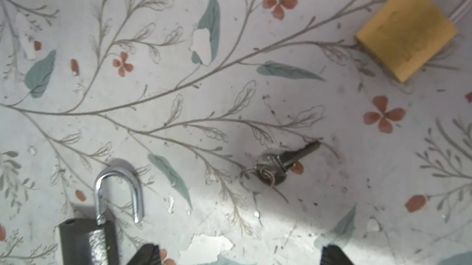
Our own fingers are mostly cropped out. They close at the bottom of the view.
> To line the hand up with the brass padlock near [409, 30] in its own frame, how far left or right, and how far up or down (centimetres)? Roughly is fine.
Shift 6 cm to the right and 7 cm up.
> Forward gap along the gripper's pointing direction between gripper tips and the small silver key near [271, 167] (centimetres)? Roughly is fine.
About 4 cm.
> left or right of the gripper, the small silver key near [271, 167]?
Right, as far as I can tell.
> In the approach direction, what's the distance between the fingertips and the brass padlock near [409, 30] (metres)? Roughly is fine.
Roughly 0.04 m ahead of the tips.
